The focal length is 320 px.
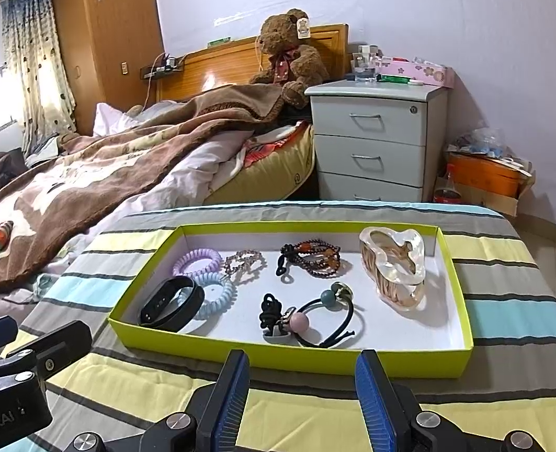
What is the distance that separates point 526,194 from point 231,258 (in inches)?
53.41

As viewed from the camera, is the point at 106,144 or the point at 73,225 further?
the point at 106,144

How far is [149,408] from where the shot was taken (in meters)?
0.193

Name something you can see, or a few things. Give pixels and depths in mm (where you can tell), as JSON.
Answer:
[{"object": "bedroom table", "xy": [303, 451], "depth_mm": 156}, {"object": "beaded bracelet", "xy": [313, 255]}, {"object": "lilac coil hair tie", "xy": [198, 262]}, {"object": "smooth black band", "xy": [170, 303]}, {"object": "shallow lime-green tray", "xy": [292, 359], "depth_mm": 198}, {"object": "glittering metal brooch", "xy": [245, 262], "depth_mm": 324}]

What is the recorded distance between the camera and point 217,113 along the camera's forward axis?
1.070 m

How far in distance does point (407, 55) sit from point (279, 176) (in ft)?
2.649

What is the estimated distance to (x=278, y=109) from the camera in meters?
1.151

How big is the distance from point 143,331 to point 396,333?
0.195 meters

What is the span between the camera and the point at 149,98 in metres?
2.095

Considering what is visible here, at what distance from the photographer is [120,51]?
1.815 metres

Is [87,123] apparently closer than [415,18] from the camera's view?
No

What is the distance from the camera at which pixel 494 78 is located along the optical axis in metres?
0.981

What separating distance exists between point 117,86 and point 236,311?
222.3 cm

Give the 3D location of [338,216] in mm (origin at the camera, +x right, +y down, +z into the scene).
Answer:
(73, -13, 388)

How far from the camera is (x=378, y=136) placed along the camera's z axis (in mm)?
959

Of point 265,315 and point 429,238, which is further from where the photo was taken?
point 429,238

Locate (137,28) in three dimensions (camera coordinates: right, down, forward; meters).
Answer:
(-1.015, -1.463, 1.845)

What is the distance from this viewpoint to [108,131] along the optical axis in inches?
69.90
